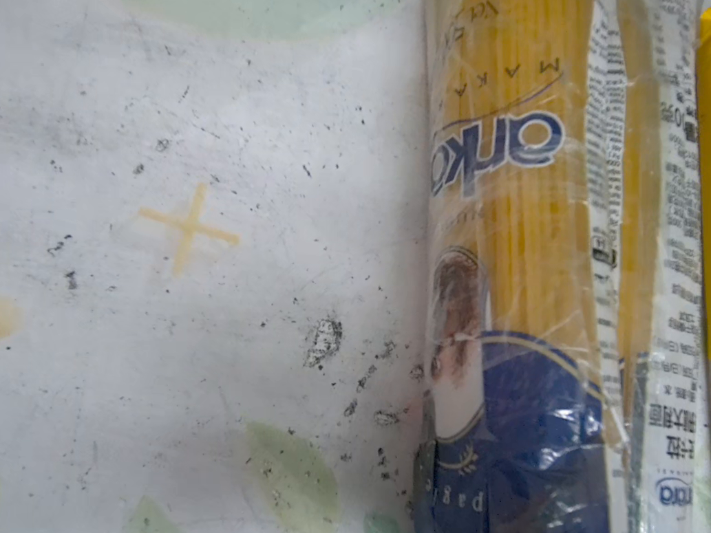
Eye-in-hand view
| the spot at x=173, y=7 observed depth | 18.3 cm |
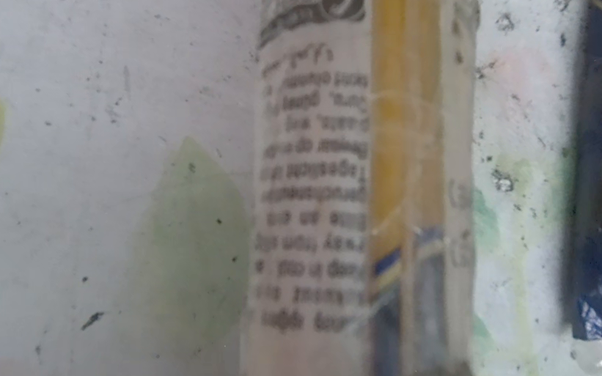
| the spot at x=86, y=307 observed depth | 12.6 cm |
